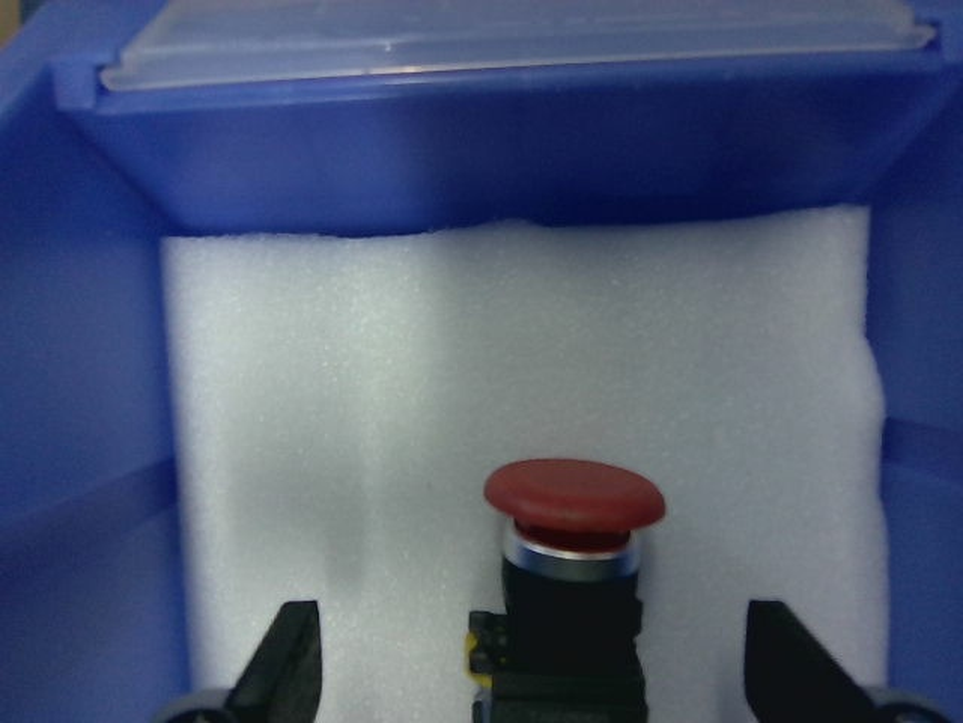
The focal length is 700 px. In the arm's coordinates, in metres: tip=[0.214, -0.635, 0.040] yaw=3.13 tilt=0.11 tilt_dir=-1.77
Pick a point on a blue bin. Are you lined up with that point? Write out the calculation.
Blue bin: pixel (650, 142)
Where the gripper would land: (539, 614)
Gap right in the image ≈ 0.025 m
Gap up in the image ≈ 0.104 m
Image right, in the arm's axes = (cos(yaw), sin(yaw)) = (cos(3.13), sin(3.13)) = (-1.000, 0.012)
Image up, in the arm's axes = (-sin(yaw), cos(yaw)) = (-0.012, -1.000)
Move = gap right * image right + gap up * image up = 0.025 * (-1.000, 0.012) + 0.104 * (-0.012, -1.000) = (-0.026, -0.104) m
New position = tip + move = (0.214, -0.635) + (-0.026, -0.104) = (0.188, -0.739) m
Length of the move = sqrt((-0.026)^2 + (-0.104)^2) = 0.107 m
Lined up (within 0.02 m)? 0.107 >= 0.02, so no
